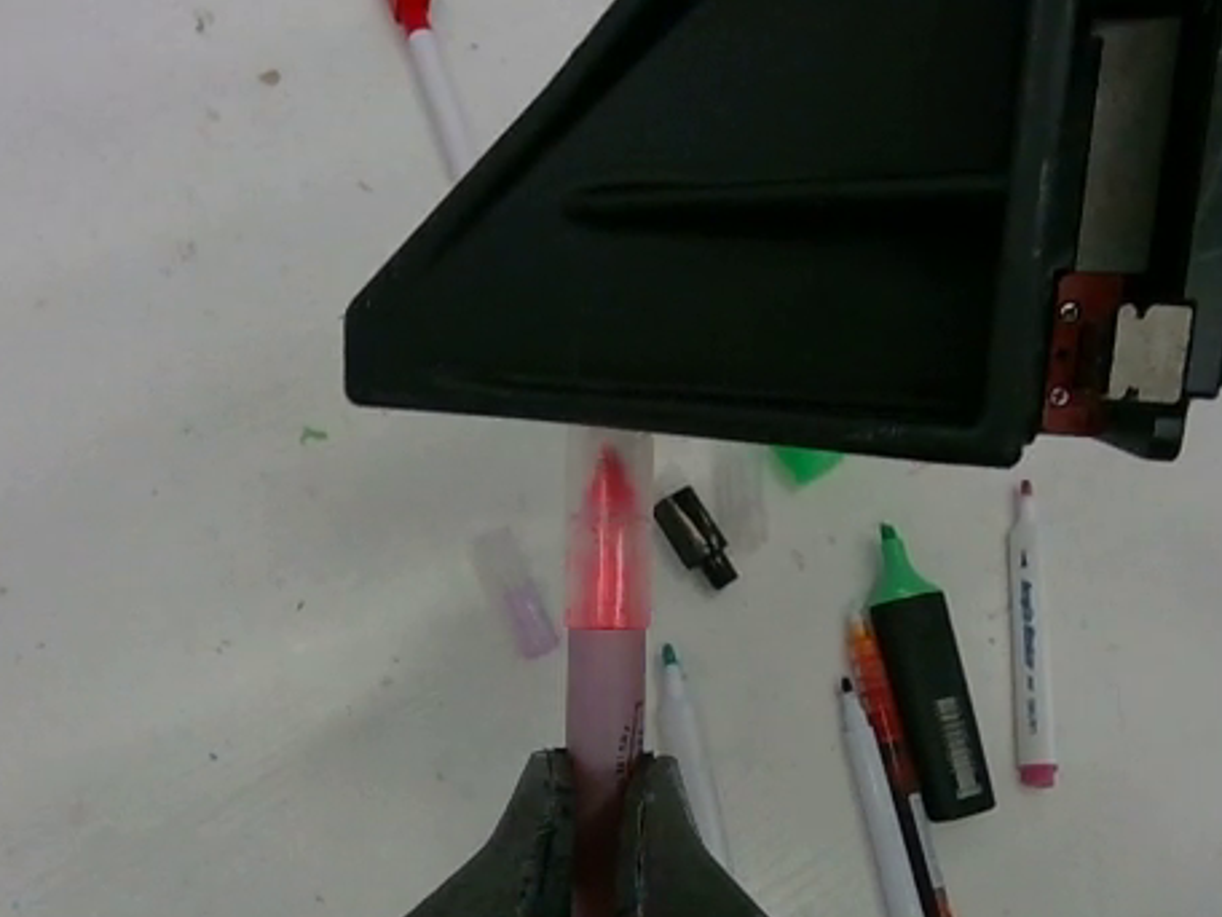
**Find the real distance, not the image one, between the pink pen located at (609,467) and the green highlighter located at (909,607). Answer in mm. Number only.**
215

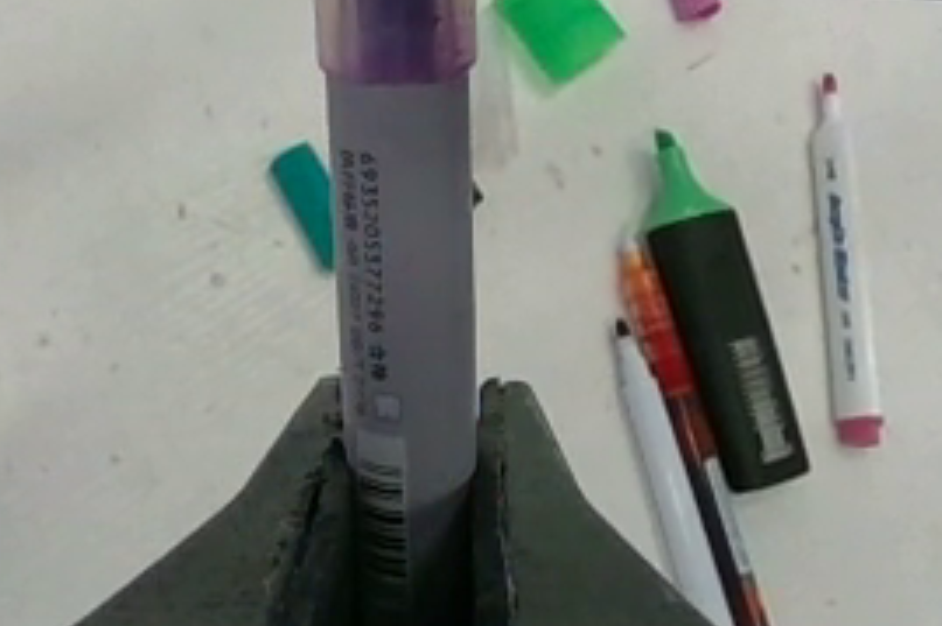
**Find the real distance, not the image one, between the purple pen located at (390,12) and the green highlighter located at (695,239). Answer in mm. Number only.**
272

